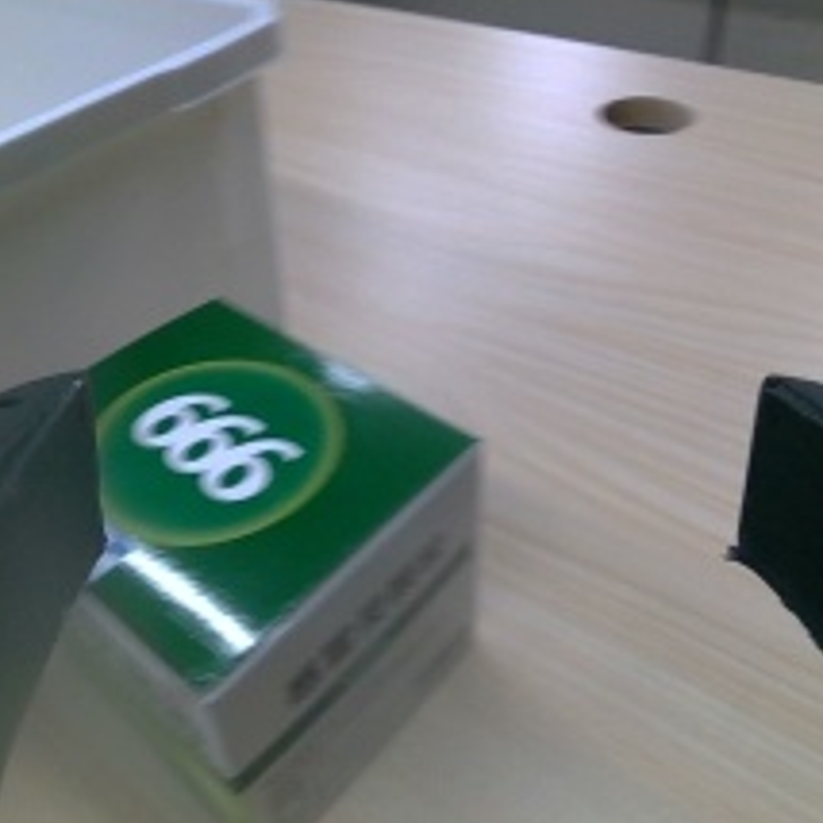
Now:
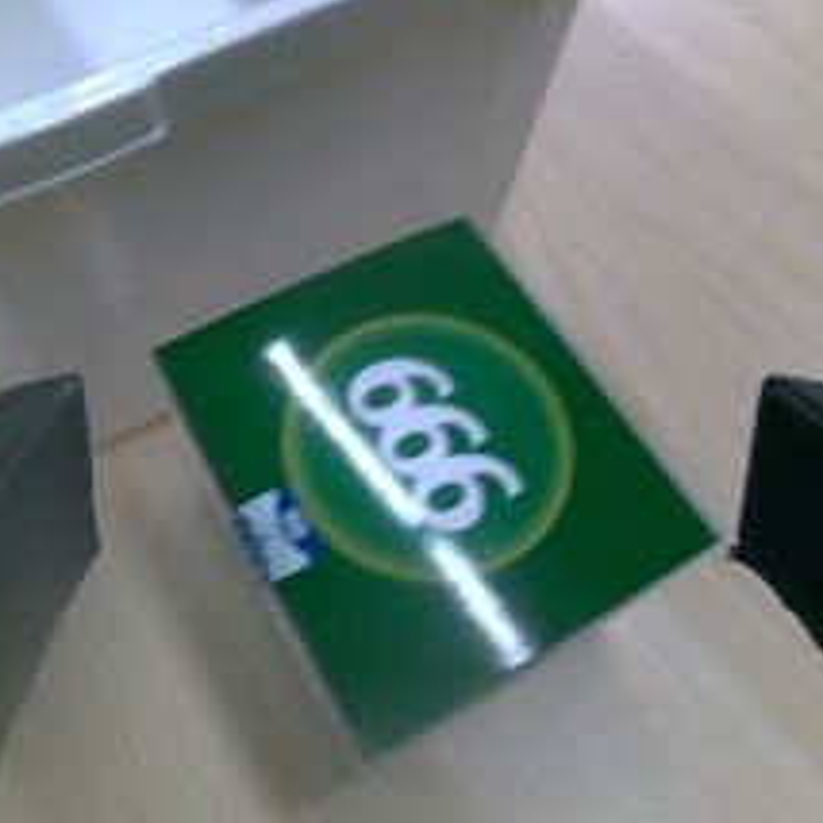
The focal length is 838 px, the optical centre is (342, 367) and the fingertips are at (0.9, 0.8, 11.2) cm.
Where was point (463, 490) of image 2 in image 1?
[248, 467]
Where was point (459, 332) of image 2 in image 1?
[226, 367]
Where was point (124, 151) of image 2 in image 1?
out of view
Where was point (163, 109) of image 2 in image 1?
out of view
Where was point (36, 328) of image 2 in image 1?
out of view
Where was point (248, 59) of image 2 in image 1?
out of view
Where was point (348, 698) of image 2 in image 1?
[176, 657]
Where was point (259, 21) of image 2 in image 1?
out of view
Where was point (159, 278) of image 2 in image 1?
out of view
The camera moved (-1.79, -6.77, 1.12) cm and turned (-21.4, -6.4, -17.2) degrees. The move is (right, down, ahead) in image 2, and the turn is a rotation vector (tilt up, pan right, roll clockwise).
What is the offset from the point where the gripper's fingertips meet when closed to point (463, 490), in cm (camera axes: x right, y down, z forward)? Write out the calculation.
Match in image 1: (248, 467)
Lens distortion: small
Corrected for the turn = (248, 467) rotated by (21.4, 6.4, 17.2) degrees = (362, 134)
Parallax in y = 134 - 490 = -356 px
Pixels from centre = 134 - 367 = -233 px
Depth = (focal length * move down - pixels from centre * move ahead) / parallax = (838 * (-6.77) - (-233) * 1.12) / (-356) = (-5673.26 - (-260.96)) / (-356) = -5412.3 / (-356) = 15.2 cm
Right of the camera = (x - centre x) * depth / focal length = (463 - 342) * 15.2 / 838 = 2.2 cm
Down from the camera = (y - centre y) * depth / focal length = (490 - 367) * 15.2 / 838 = 2.2 cm
From the fingertips = (right, down, depth) - fingertips = (2.2, 2.2, 15.2) - (0.9, 0.8, 11.2) = (1.3, 1.4, 4.0) cm
Is that point where the fingertips would close? no
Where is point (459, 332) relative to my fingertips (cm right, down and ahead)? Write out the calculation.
Match in image 1: (226, 367)
Lens distortion: small
Corrected for the turn = (226, 367) rotated by (21.4, 6.4, 17.2) degrees = (370, 21)
Parallax in y = 21 - 332 = -311 px
Pixels from centre = 21 - 367 = -346 px
Depth = (focal length * move down - pixels from centre * move ahead) / parallax = (838 * (-6.77) - (-346) * 1.12) / (-311) = (-5673.26 - (-387.52)) / (-311) = -5285.74 / (-311) = 17.0 cm
Right of the camera = (x - centre x) * depth / focal length = (459 - 342) * 17.0 / 838 = 2.4 cm
Down from the camera = (y - centre y) * depth / focal length = (332 - 367) * 17.0 / 838 = -0.7 cm
From the fingertips = (right, down, depth) - fingertips = (2.4, -0.7, 17.0) - (0.9, 0.8, 11.2) = (1.5, -1.5, 5.8) cm
Is that point where the fingertips would close? no
